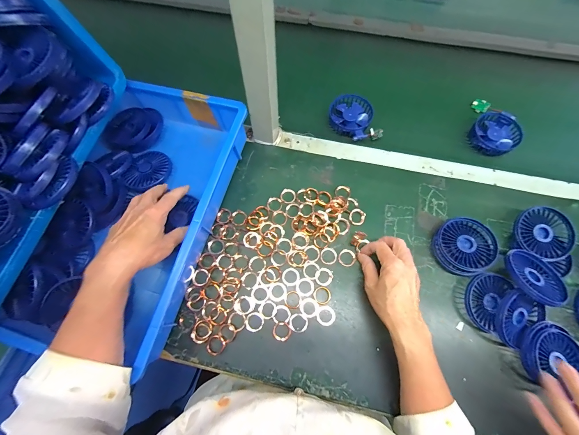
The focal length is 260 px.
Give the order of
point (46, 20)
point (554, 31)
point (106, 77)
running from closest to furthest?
1. point (46, 20)
2. point (106, 77)
3. point (554, 31)

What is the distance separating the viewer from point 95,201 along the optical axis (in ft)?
1.40

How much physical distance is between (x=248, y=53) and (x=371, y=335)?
1.452ft

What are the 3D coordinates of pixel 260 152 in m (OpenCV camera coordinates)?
(-0.056, -0.128, 0.506)

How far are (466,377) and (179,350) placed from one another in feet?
1.41

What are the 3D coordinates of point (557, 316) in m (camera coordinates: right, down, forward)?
(0.423, 0.156, 0.408)

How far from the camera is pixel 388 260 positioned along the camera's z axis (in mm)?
371

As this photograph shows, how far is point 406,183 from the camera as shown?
47.8 centimetres

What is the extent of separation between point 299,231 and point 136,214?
24.5 centimetres

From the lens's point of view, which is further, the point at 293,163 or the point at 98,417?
the point at 293,163

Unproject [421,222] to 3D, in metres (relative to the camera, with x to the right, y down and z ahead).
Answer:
(0.231, 0.009, 0.453)

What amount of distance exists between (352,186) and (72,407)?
475 millimetres

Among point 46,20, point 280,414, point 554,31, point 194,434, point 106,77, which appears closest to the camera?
point 194,434

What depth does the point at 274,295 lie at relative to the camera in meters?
0.41

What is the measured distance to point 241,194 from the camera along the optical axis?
477mm

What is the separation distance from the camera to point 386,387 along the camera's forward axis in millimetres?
376

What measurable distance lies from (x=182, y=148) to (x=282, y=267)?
0.30m

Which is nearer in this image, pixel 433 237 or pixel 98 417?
pixel 98 417

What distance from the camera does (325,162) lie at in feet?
1.62

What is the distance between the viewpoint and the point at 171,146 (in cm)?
49.6

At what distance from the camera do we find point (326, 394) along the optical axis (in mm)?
373

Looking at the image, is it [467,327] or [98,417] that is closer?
[98,417]

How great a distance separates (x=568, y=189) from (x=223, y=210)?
0.62 metres
